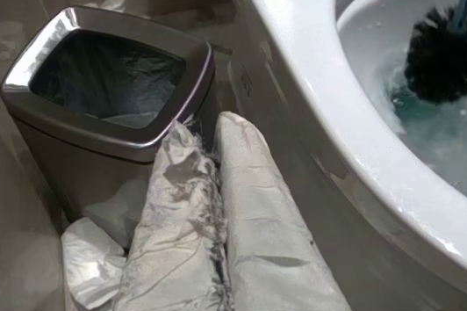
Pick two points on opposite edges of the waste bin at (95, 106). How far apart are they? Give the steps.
Actual size ≈ 23.7 cm
Opposite edges: (52, 188), (142, 19)
Size in the image = √((142 - 52)² + (188 - 19)²) = 191 px
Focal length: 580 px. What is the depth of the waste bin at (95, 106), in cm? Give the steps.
Distance from the camera = focal length · actual size / size in the image = 580 · 23.7 / 191 = 72.0 cm
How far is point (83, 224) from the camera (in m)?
0.791
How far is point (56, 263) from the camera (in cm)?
77.1
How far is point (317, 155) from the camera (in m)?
0.456
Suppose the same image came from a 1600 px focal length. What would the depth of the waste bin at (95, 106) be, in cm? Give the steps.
Distance from the camera = focal length · actual size / size in the image = 1600 · 23.7 / 191 = 198.5 cm
